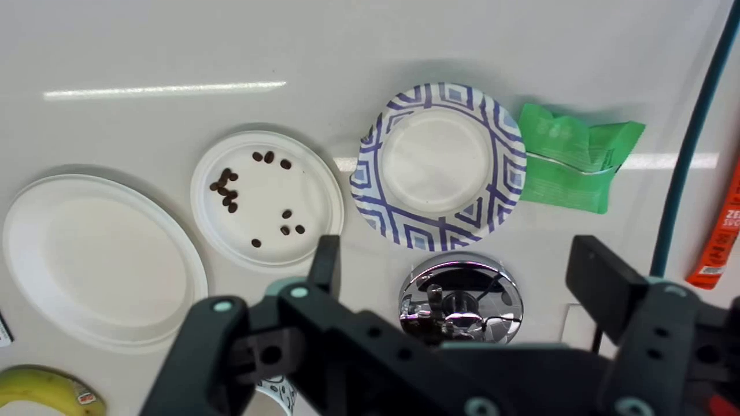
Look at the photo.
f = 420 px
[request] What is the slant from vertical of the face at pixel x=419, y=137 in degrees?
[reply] 87
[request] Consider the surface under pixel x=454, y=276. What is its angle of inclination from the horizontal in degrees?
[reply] 9
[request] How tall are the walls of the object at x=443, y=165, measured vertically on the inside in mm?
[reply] 36
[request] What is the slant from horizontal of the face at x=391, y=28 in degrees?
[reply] 0
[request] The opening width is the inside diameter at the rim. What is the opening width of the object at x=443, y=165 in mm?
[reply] 132
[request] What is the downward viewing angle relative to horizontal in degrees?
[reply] 66
